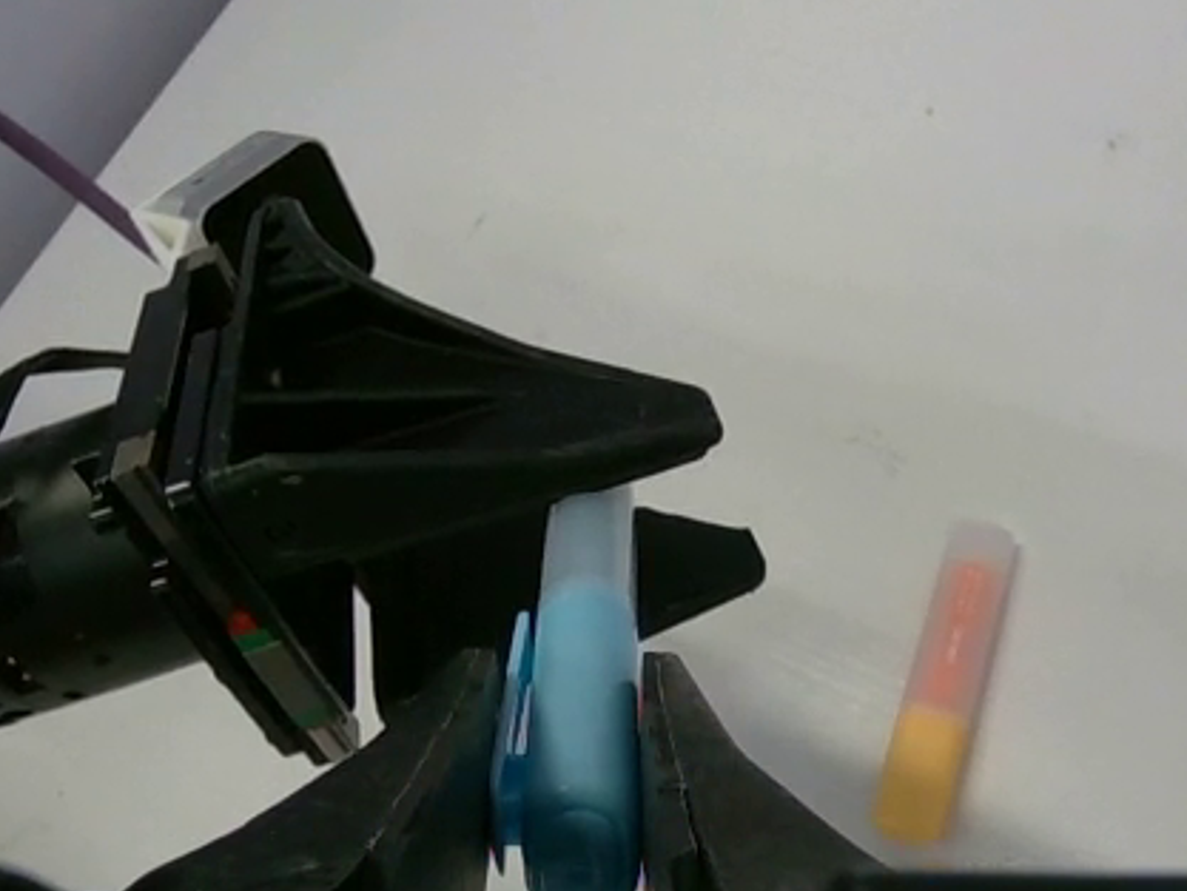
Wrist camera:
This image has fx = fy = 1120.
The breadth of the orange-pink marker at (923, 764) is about 2.5 cm.
